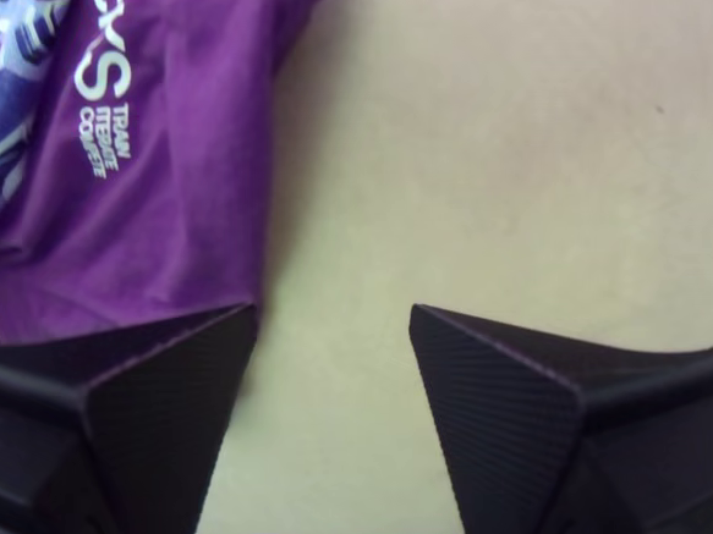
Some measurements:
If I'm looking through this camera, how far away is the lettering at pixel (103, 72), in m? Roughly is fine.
It's about 0.14 m away.
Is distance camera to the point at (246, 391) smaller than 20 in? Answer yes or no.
Yes.
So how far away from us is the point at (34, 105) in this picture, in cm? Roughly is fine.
It's about 15 cm away.
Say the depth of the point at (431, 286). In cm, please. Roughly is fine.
17 cm or so.
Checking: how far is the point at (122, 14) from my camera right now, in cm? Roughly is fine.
13 cm.
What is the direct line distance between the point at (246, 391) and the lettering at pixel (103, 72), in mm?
I'd say 176 mm.
